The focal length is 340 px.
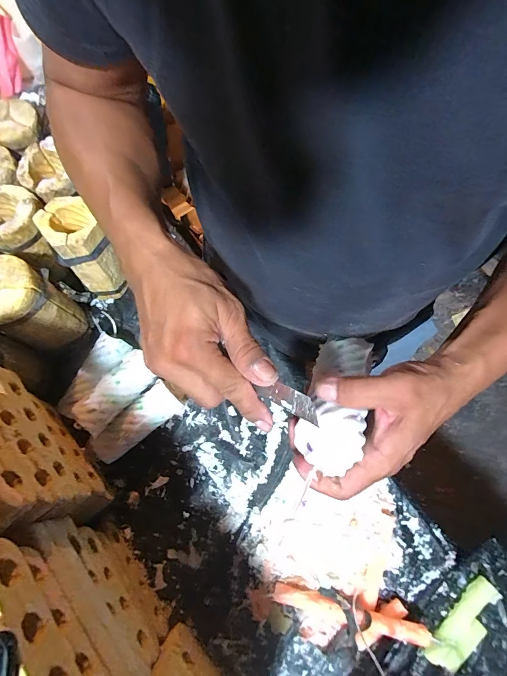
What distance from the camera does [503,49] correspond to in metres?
0.136

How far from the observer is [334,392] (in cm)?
24.9

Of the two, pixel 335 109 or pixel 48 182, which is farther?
pixel 48 182

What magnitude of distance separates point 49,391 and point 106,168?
15.03 inches

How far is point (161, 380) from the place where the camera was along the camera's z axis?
53.0 cm

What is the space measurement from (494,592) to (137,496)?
50.6cm

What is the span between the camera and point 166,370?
0.242m

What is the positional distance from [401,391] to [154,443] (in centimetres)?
41.3

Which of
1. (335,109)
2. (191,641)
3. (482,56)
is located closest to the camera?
(482,56)

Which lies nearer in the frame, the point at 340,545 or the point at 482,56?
the point at 482,56

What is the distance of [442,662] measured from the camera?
429 millimetres

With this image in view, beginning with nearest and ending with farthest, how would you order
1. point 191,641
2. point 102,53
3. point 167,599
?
point 102,53, point 191,641, point 167,599

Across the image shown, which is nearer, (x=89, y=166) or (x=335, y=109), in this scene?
(x=335, y=109)

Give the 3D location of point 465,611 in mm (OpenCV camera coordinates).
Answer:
(280, 362, 447)

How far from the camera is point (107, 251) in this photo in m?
0.506

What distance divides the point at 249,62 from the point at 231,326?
5.94 inches

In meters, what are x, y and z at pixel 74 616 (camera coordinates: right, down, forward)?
(-0.145, 0.226, 0.274)

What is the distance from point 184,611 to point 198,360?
430 millimetres

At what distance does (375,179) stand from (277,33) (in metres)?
0.088

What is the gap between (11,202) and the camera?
1.616 ft

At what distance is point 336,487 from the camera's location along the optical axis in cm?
25.7

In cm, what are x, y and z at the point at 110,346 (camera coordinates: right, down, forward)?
(-22.2, 1.4, 52.5)

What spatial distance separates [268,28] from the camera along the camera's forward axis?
0.503 feet
